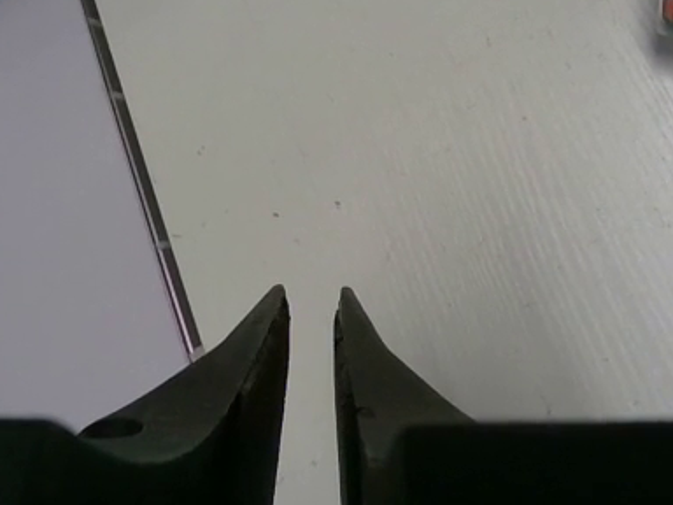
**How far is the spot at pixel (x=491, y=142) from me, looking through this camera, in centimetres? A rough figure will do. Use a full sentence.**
The spot at pixel (x=491, y=142) has a depth from the camera of 30 cm.

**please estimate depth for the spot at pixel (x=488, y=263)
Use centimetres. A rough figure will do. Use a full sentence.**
The depth at the spot at pixel (x=488, y=263) is 30 cm.

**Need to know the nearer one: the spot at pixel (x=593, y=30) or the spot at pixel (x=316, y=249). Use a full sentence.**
Of the spot at pixel (x=593, y=30) and the spot at pixel (x=316, y=249), the shallower in depth is the spot at pixel (x=593, y=30).

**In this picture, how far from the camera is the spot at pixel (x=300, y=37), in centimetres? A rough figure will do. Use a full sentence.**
The estimated depth of the spot at pixel (x=300, y=37) from the camera is 34 cm.

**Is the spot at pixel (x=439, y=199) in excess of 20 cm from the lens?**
Yes.

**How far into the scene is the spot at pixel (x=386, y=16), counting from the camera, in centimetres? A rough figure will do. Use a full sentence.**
Measured from the camera, the spot at pixel (x=386, y=16) is 32 cm away.

